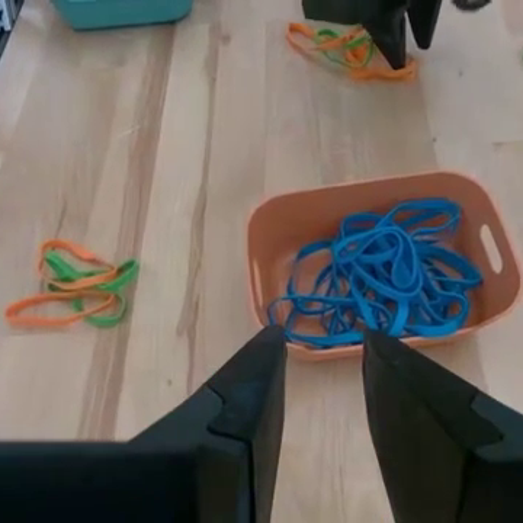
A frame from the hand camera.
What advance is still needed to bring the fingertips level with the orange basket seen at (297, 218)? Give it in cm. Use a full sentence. The forward distance from the fingertips along the approach axis to the orange basket seen at (297, 218) is 21.4 cm.
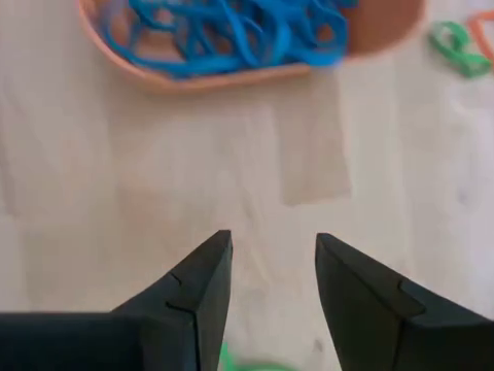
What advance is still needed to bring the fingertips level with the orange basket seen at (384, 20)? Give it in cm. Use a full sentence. The forward distance from the fingertips along the approach axis to the orange basket seen at (384, 20) is 9.7 cm.
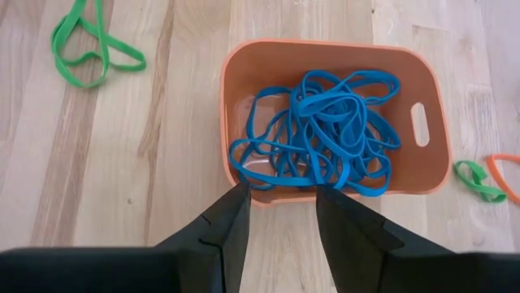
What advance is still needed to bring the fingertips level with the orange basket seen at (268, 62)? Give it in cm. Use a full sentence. The forward distance from the fingertips along the approach axis to the orange basket seen at (268, 62) is 9.7 cm.
